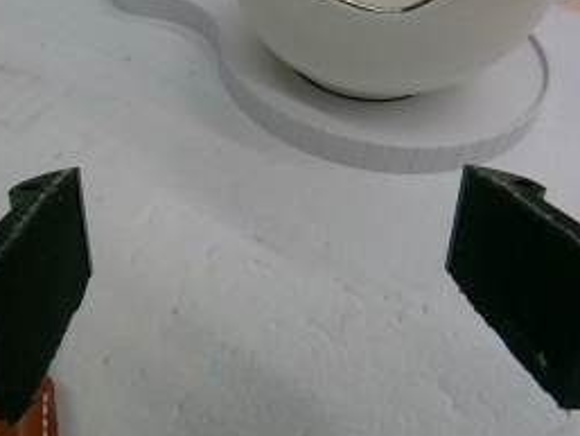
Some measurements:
Pixel (380, 62) lies at roughly 19 centimetres from the camera.
Pixel (183, 260) lies at roughly 18 centimetres from the camera.
Pixel (28, 86) lies at roughly 23 centimetres from the camera.
Pixel (118, 57) lies at roughly 25 centimetres from the camera.
Pixel (531, 105) lies at roughly 25 centimetres from the camera.
